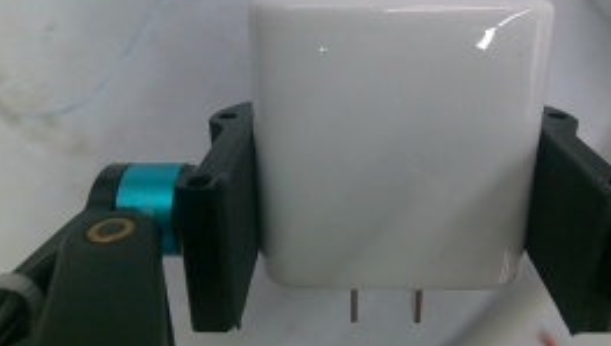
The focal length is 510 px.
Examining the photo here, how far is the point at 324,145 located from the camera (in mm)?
84

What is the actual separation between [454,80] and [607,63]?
0.071 m

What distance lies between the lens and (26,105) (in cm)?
13.9

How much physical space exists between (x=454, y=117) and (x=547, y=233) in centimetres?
2.6

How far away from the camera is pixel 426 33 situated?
7.5 cm

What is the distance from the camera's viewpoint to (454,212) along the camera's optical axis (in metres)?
0.086

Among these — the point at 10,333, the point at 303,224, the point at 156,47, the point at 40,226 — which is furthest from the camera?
the point at 40,226

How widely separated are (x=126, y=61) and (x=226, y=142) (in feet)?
0.204

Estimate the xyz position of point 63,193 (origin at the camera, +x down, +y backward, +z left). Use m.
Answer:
(0.006, -0.148, 0.068)

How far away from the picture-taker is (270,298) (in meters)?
0.155

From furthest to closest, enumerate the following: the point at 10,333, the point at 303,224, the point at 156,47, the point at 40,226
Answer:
the point at 40,226, the point at 156,47, the point at 303,224, the point at 10,333

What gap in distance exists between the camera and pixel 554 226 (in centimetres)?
8.1

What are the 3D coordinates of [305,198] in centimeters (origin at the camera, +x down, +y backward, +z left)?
(0.4, -8.7, 0.0)

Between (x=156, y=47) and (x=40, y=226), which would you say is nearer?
(x=156, y=47)

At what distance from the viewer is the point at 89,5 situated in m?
0.128

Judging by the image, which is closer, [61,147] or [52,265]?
[52,265]

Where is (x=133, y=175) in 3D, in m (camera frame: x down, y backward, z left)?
(0.000, -0.089, 0.029)

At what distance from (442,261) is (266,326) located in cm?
8.3

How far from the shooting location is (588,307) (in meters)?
0.073

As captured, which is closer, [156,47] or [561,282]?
[561,282]

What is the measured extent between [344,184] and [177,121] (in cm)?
6.8

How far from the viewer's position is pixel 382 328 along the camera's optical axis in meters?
0.156

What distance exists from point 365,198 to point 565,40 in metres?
0.076
